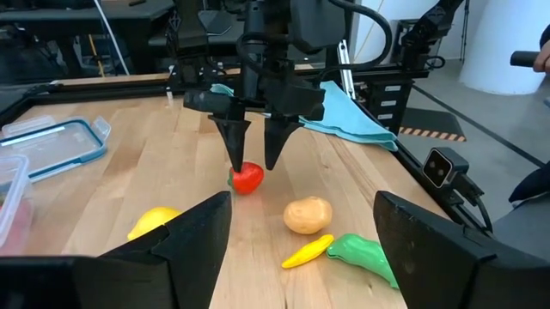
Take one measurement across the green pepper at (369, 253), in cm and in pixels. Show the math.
Physical size ≈ 2.8 cm
Edges: (363, 267), (375, 242)
Apparent size = sqrt((375 - 363)^2 + (267 - 242)^2) = 28 px
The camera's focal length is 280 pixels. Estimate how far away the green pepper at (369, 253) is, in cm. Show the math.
Depth = focal length * physical size / apparent size = 280 * 2.8 / 28 = 28.0 cm
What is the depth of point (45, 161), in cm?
44.3
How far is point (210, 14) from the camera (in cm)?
116.0
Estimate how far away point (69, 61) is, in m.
2.00
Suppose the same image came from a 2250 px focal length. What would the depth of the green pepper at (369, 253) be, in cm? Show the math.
Depth = focal length * physical size / apparent size = 2250 * 2.8 / 28 = 225.0 cm
